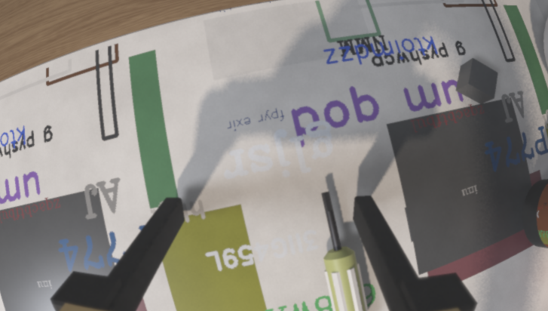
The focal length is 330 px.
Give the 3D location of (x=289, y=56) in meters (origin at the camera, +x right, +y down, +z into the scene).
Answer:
(0.009, -0.058, 0.188)

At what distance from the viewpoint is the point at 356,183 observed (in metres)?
0.181

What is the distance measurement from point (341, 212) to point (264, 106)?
73mm

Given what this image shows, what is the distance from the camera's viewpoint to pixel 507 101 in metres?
0.191

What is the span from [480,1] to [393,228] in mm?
184

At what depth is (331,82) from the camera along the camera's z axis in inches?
7.37

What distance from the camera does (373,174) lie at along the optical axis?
18.2 cm

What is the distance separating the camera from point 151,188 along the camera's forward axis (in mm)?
177

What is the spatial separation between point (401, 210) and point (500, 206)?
0.254 ft

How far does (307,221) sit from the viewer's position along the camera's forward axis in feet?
0.585

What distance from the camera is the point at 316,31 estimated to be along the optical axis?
191 millimetres

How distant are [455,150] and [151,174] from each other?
0.183m

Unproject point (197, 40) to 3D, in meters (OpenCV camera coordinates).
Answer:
(-0.047, -0.069, 0.187)

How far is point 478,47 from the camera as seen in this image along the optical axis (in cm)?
19.5
